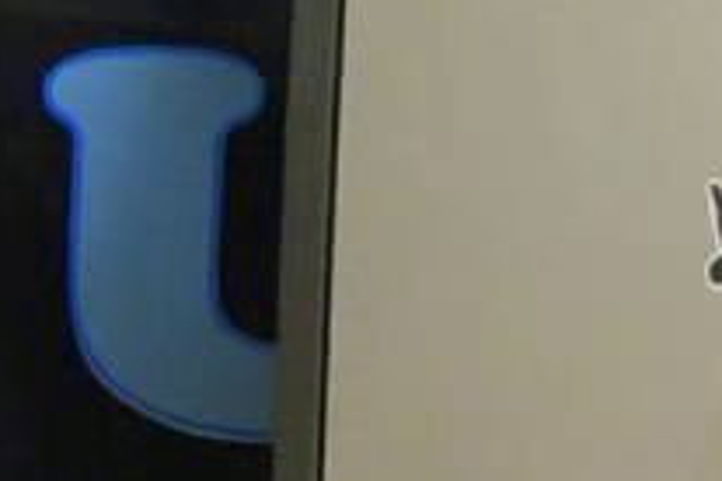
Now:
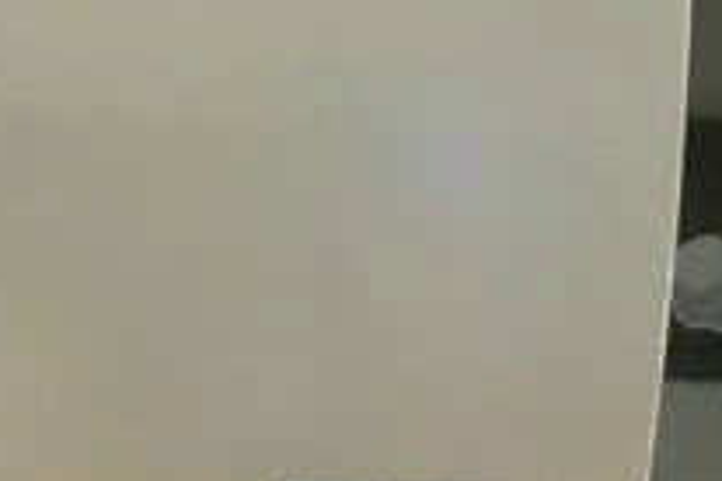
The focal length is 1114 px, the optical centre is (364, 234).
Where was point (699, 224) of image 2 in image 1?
out of view
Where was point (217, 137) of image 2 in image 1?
out of view
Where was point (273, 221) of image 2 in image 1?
out of view
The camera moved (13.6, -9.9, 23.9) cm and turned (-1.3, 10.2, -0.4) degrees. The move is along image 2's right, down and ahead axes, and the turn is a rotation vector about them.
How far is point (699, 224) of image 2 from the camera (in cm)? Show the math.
In image 1: out of view, so can't triangulate
Depth ≈ 45.3 cm
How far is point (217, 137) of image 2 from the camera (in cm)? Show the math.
In image 1: out of view, so can't triangulate
Depth ≈ 14.4 cm
